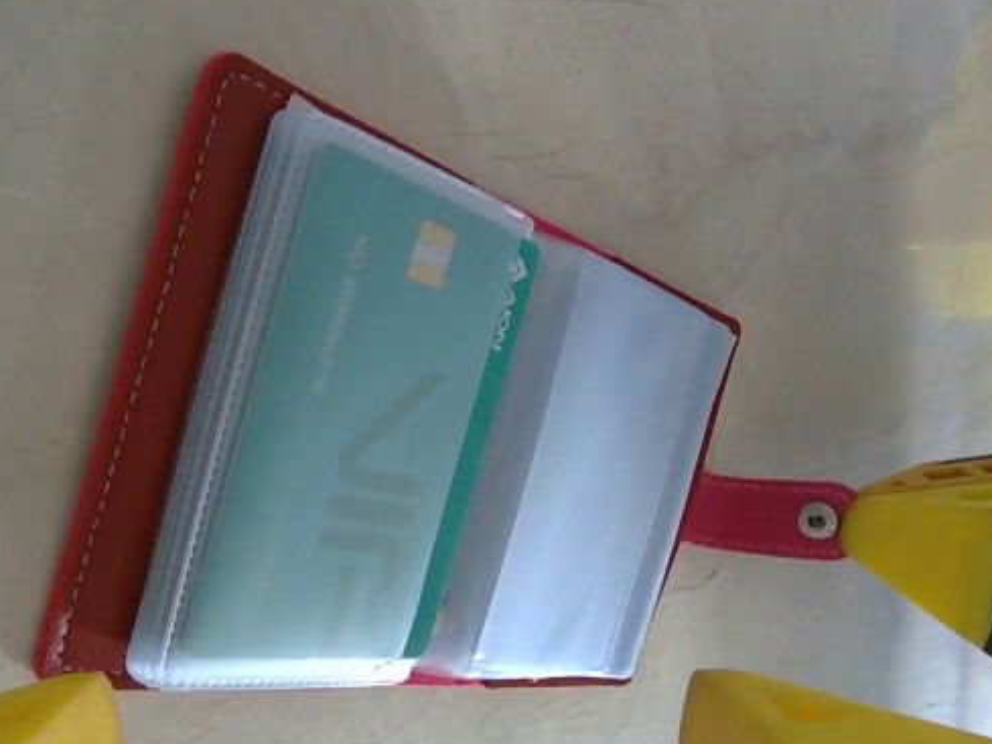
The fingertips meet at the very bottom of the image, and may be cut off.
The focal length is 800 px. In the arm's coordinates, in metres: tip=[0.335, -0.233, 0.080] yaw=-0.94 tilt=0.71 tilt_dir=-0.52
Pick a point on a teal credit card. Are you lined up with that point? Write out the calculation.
Teal credit card: pixel (366, 414)
Where the gripper would land if lowered straight down: (222, 592)
Gap right in the image ≈ 0.027 m
Gap up in the image ≈ 0.026 m
Image right, in the arm's axes = (cos(yaw), sin(yaw)) = (cos(-0.94), sin(-0.94)) = (0.590, -0.808)
Image up, in the arm's axes = (-sin(yaw), cos(yaw)) = (0.808, 0.590)
Move = gap right × image right + gap up × image up = 0.027 × (0.590, -0.808) + 0.026 × (0.808, 0.590) = (0.037, -0.006) m
Target = tip + move = (0.335, -0.233) + (0.037, -0.006) = (0.372, -0.239) m
Distance to move = √(0.037² + (-0.006)²) = 0.037 m
Lined up (within 0.02 m)? 0.037 ≥ 0.02, so no
